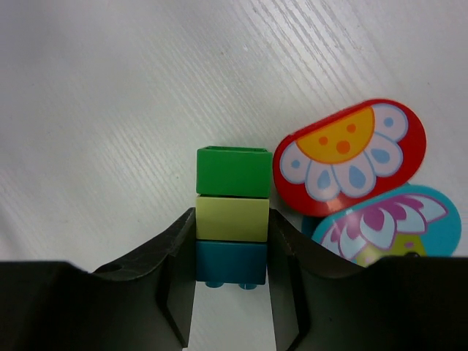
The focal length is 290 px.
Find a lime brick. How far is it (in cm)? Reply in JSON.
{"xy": [224, 219], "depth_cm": 12.4}
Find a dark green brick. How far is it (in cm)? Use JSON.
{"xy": [238, 172], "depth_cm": 12.1}
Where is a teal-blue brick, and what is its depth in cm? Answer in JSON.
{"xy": [223, 261], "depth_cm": 12.6}
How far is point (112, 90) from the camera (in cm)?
16.0
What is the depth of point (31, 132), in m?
0.17
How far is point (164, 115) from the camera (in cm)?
15.8
